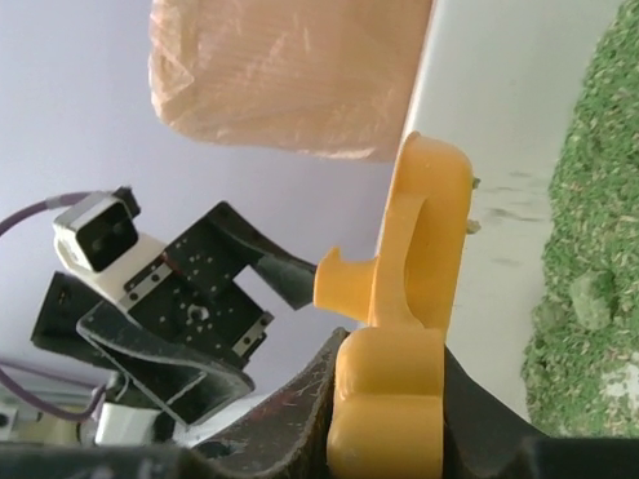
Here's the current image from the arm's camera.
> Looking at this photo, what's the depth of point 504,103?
33.7 cm
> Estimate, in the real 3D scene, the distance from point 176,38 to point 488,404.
30.5 cm
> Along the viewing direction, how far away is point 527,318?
37.9 cm
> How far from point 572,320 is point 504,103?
14.8 cm
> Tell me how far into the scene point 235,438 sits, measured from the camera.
7.9 cm
